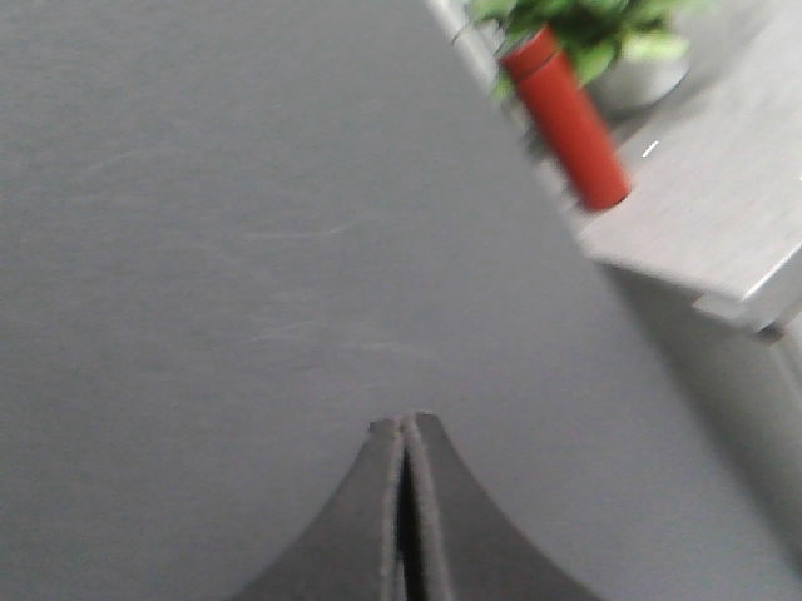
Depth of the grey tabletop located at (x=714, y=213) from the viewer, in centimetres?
60 centimetres
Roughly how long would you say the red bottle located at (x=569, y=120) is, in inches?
8 inches
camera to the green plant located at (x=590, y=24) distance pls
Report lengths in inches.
30 inches
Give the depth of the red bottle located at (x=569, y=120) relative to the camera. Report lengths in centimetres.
68 centimetres
